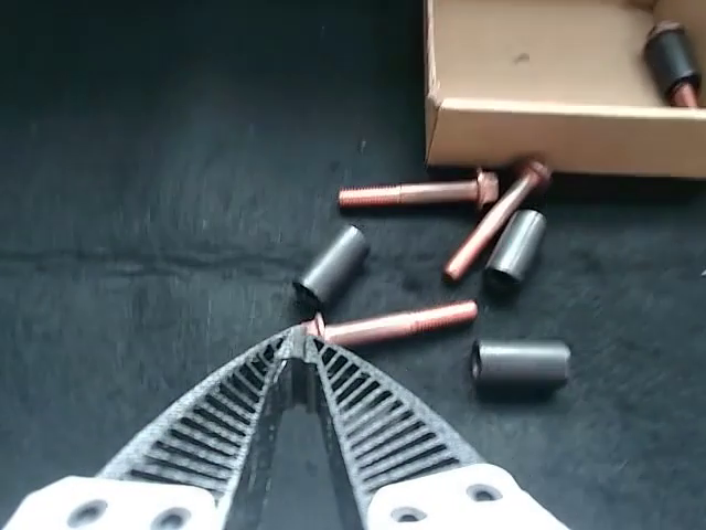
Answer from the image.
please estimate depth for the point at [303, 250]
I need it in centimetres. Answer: 22.5 centimetres.
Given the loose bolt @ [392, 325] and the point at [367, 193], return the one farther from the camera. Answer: The point at [367, 193].
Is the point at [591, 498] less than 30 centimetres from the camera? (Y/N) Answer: Y.
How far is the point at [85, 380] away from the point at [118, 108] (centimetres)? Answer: 15.4 centimetres.
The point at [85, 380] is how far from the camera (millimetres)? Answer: 196 millimetres.
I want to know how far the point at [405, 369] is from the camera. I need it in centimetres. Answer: 19.6 centimetres.
